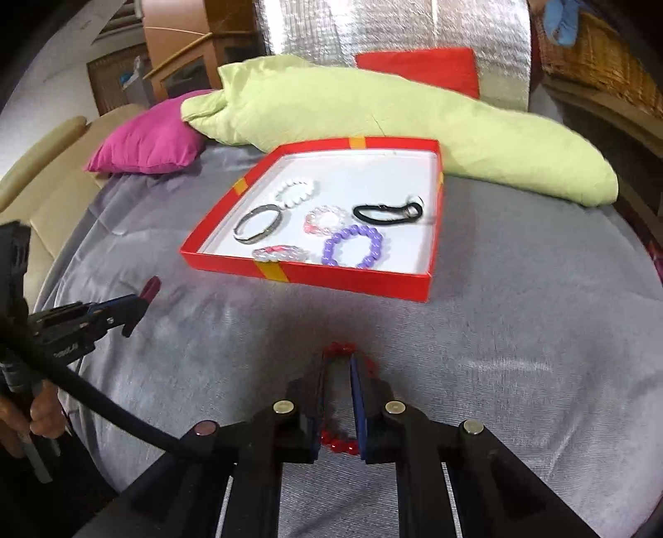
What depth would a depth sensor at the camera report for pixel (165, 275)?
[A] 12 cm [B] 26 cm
[B]

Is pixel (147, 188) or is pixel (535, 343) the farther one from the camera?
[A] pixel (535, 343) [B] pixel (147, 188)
[B]

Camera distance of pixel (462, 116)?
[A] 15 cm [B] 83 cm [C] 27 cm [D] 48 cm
[C]

